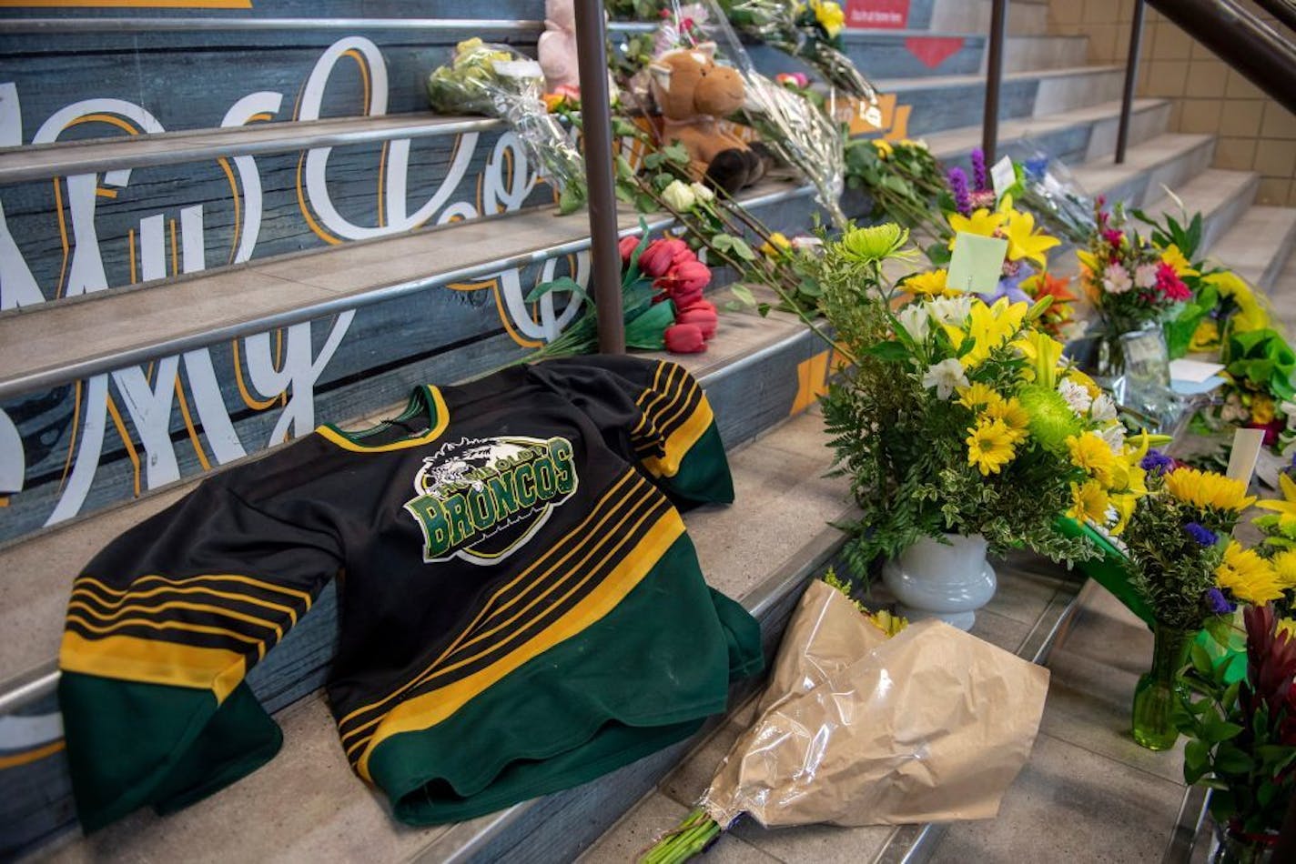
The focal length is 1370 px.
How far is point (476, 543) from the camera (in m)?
1.709
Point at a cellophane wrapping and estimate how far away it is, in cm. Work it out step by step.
Location: (880, 724)
Opposite edges: (724, 758), (1046, 693)
Apparent span = √((1046 − 724)² + (758 − 693)²) = 328 px
Real span ≈ 40.6 cm
Distance from the camera = focal length × real span / apparent span = 1370 × 40.6 / 328 = 169.6 cm
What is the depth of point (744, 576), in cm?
191.1
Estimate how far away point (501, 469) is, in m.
1.738
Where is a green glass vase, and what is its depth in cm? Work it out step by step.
Location: (1160, 689)
Opposite edges: (1149, 748), (1173, 628)
Apparent span = √((1173 − 1149)² + (748 − 628)²) = 122 px
Real span ≈ 17.5 cm
Distance from the camera = focal length × real span / apparent span = 1370 × 17.5 / 122 = 196.5 cm
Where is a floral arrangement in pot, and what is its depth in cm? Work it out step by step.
Location: (960, 423)
Opposite edges: (821, 259), (1081, 558)
Apparent span = √((1081 − 821)² + (558 − 259)²) = 396 px
Real span ≈ 54.6 cm
Distance from the camera = focal length × real span / apparent span = 1370 × 54.6 / 396 = 188.9 cm
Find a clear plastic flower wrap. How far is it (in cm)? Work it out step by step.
Location: (512, 105)
Opposite edges: (455, 45), (584, 200)
Apparent span = √((584 − 455)² + (200 − 45)²) = 202 px
Real span ≈ 35.3 cm
Distance from the camera = focal length × real span / apparent span = 1370 × 35.3 / 202 = 239.4 cm
